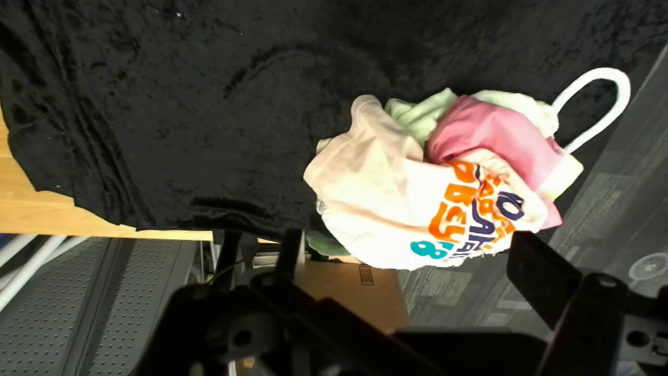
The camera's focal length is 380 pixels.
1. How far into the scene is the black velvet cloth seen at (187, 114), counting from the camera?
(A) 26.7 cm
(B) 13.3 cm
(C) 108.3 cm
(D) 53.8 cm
D
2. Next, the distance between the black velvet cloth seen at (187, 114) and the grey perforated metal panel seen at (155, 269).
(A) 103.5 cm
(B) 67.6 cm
A
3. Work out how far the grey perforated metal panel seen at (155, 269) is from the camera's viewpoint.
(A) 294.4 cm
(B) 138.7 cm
B
